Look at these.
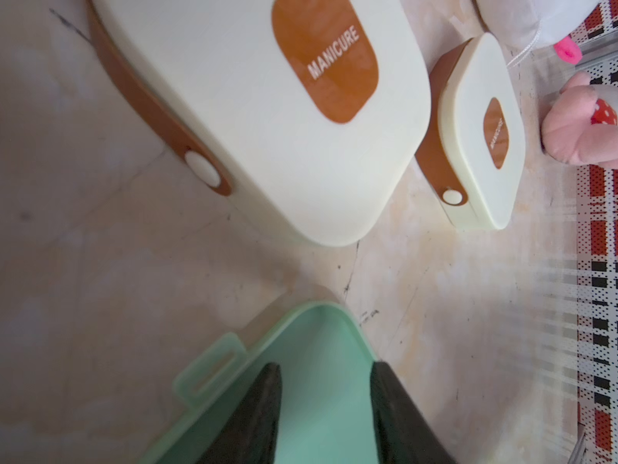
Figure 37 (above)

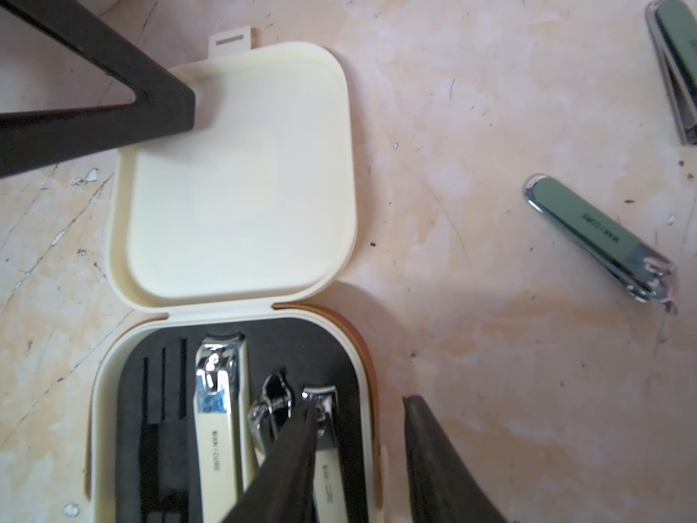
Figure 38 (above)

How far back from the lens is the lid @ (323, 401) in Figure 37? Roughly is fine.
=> 4in
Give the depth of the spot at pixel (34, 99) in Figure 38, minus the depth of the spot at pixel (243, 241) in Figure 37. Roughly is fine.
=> 3in
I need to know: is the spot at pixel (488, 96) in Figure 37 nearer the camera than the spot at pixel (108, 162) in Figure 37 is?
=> No
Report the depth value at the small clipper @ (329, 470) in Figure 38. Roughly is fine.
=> 4in
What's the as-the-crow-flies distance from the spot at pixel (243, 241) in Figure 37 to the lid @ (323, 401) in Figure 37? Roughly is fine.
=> 3in
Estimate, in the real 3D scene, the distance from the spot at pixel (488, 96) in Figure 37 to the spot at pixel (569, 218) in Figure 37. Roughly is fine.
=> 18in
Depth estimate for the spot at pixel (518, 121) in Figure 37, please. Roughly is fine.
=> 8in
